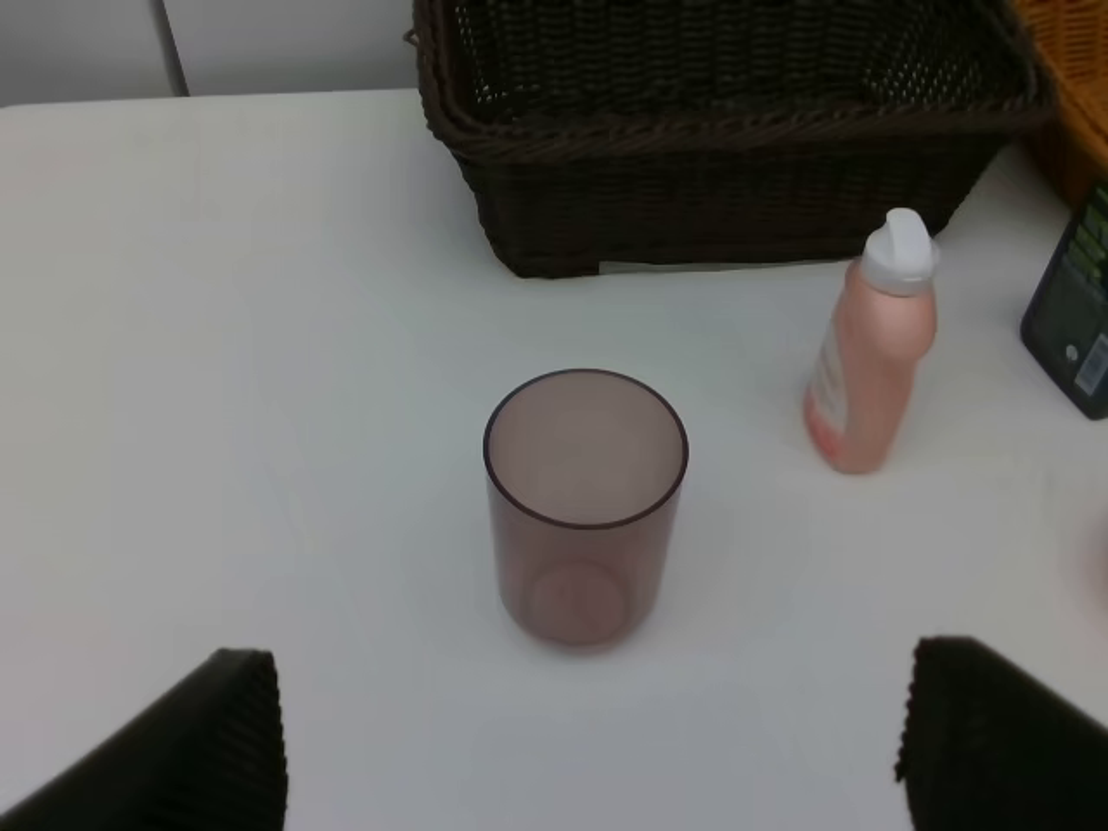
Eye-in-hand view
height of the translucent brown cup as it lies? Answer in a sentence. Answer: Its top is 3.9 inches up.
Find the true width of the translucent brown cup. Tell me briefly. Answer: About 2.5 inches across.
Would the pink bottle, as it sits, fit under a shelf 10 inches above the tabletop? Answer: Yes
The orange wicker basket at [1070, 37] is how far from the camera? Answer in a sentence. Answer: The orange wicker basket at [1070, 37] sits about 26.3 inches away.
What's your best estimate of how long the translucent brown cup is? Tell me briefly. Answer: Probably 4.1 inches.
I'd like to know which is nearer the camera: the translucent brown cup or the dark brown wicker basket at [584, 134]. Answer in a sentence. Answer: It looks like the translucent brown cup is nearer.
